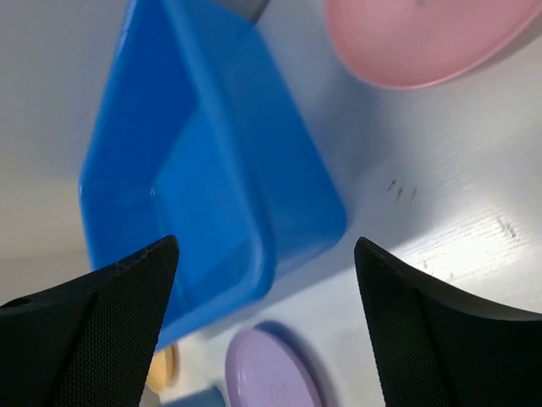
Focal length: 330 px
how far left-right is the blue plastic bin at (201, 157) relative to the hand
left by 127 millimetres
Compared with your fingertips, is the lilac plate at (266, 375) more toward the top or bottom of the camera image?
bottom
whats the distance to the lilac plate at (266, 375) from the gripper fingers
387 millimetres
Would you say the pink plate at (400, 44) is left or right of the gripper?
right
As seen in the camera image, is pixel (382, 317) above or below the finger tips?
below
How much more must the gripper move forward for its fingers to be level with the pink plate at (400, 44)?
216 millimetres
